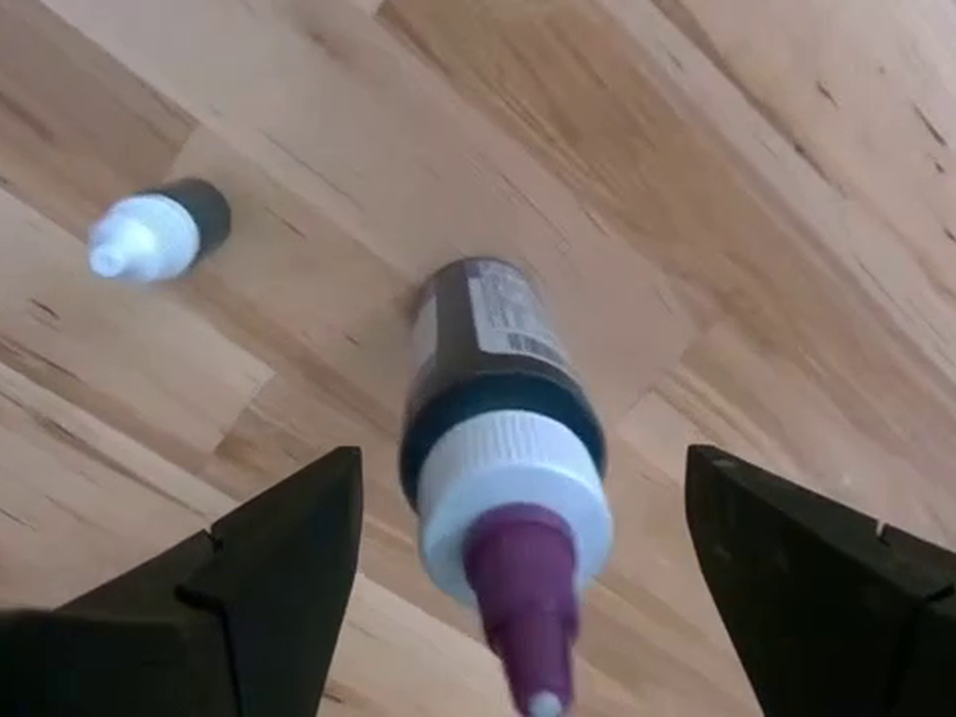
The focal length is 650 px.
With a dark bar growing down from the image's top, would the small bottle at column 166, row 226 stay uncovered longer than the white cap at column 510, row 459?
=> No.
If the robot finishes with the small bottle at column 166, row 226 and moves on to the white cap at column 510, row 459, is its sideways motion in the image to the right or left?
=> Right.
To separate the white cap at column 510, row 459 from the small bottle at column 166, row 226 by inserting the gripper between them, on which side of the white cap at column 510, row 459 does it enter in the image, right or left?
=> Left.
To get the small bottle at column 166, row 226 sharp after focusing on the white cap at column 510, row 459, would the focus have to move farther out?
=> Yes.
